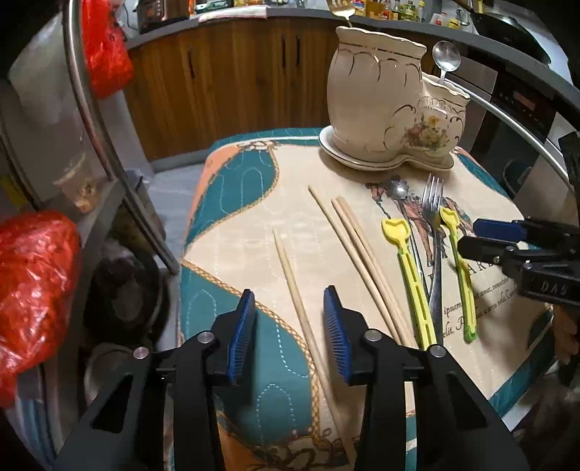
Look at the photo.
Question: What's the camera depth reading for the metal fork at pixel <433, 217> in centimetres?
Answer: About 18.9 cm.

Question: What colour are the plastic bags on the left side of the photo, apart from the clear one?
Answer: Red

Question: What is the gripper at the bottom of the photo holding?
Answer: Nothing

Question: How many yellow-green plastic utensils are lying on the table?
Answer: Two

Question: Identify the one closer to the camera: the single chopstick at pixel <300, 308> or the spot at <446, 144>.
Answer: The single chopstick at pixel <300, 308>.

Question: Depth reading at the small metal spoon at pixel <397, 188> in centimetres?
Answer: About 20.7 cm.

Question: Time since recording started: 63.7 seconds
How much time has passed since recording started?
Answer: 63.7 seconds have passed since recording started.

